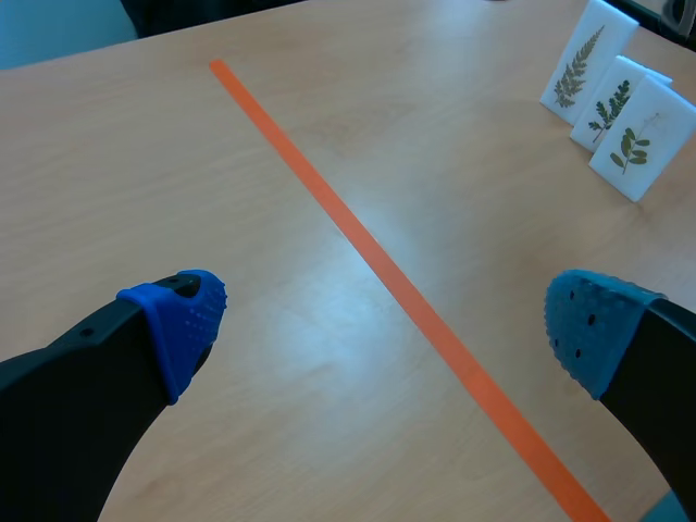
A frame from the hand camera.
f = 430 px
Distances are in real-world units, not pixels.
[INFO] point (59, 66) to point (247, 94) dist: 21.7 cm.
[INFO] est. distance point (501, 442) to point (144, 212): 32.8 cm.
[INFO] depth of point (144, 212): 36.1 cm.
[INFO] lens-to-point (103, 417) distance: 7.3 cm.
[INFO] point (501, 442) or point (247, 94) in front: Point (501, 442).
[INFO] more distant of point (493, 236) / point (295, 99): Point (295, 99).
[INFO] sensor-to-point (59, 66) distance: 47.0 cm.
